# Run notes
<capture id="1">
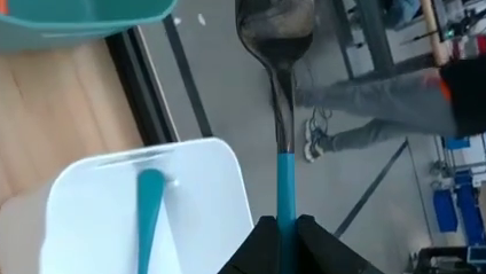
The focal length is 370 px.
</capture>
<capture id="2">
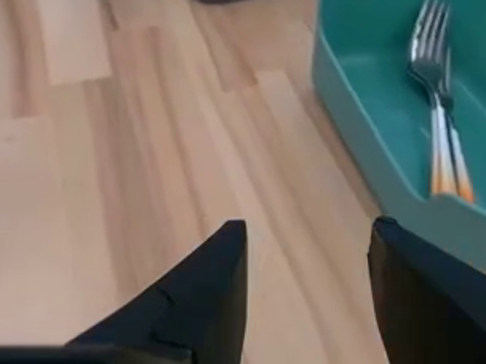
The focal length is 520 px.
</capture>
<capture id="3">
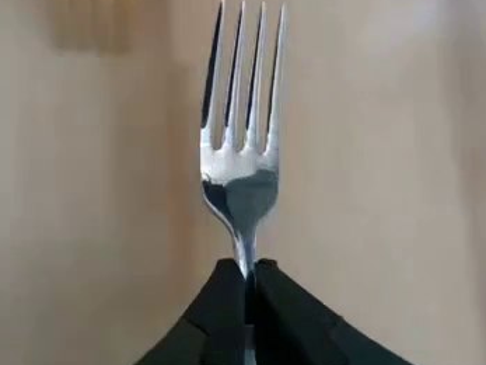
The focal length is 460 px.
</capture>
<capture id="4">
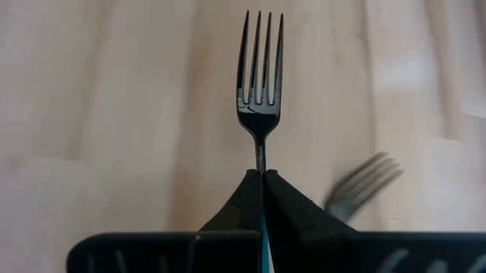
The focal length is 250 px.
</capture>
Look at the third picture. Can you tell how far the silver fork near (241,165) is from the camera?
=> 116 mm
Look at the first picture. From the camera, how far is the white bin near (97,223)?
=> 254 mm
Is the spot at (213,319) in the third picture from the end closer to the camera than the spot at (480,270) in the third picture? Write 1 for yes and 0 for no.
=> 1
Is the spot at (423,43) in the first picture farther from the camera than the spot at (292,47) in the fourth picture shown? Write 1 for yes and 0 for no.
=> 1
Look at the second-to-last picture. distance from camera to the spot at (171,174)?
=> 131 mm
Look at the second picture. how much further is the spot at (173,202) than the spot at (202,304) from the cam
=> 227 mm
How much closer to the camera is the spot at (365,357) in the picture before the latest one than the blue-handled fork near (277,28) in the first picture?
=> 51 mm
